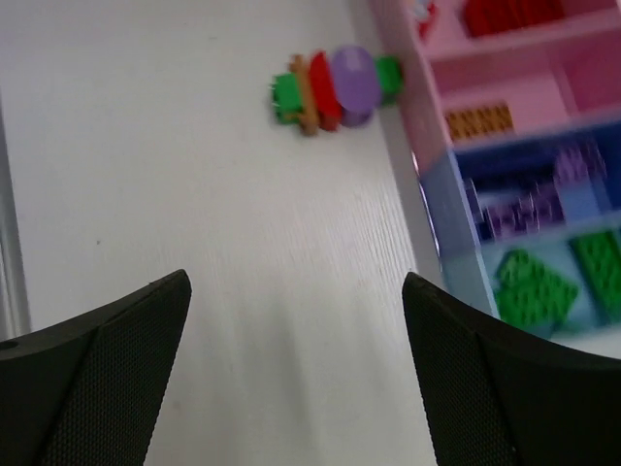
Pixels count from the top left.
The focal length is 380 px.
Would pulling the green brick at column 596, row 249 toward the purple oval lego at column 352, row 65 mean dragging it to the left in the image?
yes
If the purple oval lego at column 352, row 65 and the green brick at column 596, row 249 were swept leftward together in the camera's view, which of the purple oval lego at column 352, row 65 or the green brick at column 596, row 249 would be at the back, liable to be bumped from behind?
the green brick
